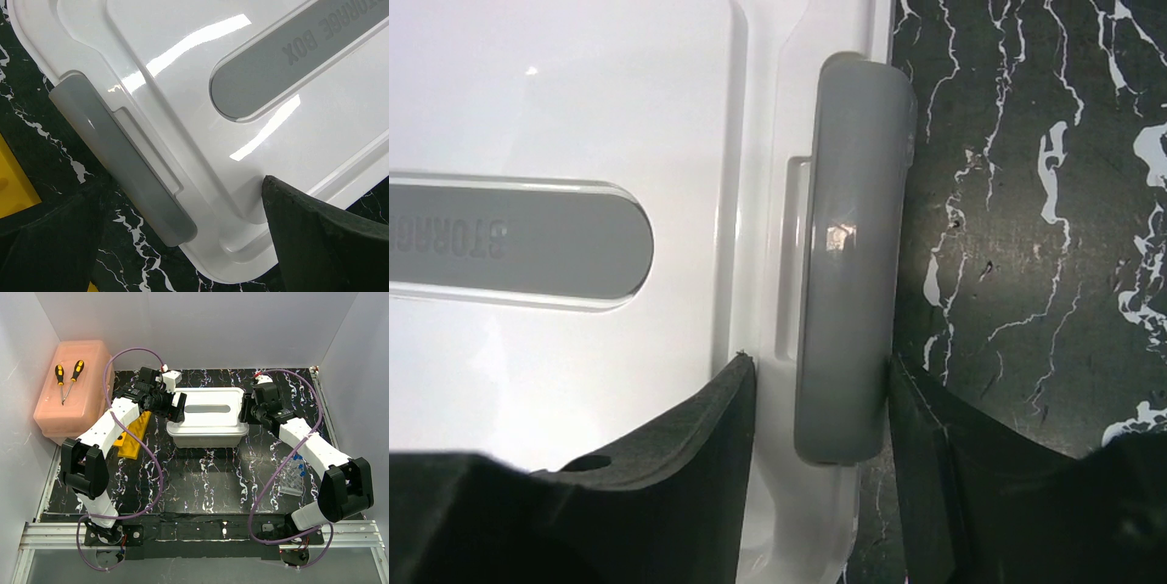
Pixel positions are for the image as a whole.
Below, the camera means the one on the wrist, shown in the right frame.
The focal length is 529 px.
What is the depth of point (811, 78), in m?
0.15
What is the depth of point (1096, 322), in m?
0.27
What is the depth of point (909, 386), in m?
0.11
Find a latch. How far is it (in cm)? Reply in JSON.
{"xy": [846, 256], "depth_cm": 14.0}
